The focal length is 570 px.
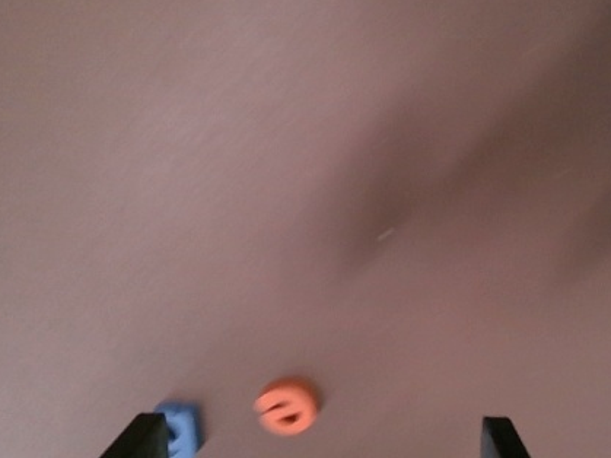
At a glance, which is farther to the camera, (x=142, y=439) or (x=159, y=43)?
(x=159, y=43)

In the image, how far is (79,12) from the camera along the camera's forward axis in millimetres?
222

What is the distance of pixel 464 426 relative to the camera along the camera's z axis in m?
0.255

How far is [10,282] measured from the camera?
0.891 feet

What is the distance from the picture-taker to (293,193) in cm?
23.0

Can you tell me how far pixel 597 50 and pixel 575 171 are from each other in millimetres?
45

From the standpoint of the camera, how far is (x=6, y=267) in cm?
27.0

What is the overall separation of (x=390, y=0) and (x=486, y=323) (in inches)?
5.32

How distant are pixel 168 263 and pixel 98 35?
95 mm

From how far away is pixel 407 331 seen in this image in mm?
242

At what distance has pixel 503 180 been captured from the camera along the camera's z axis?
0.695ft

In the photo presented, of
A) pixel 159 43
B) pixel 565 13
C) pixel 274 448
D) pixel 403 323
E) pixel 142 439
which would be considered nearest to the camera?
pixel 142 439

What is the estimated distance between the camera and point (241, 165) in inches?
9.08

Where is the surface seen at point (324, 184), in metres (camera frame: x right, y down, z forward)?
(0.008, -0.018, 0.227)

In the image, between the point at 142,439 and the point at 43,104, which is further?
the point at 43,104

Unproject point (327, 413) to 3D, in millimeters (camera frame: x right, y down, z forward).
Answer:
(11, 87, 266)

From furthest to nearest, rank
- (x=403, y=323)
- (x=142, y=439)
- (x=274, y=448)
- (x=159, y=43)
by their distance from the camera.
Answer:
(x=274, y=448)
(x=403, y=323)
(x=159, y=43)
(x=142, y=439)

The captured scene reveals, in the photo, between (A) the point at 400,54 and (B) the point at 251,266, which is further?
(B) the point at 251,266

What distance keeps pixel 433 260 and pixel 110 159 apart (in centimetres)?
13.9

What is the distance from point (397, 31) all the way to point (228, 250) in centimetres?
11.3

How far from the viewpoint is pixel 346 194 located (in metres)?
0.226

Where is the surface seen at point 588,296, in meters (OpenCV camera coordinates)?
(0.117, 0.028, 0.222)

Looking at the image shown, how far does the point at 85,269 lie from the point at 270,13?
13.9 centimetres
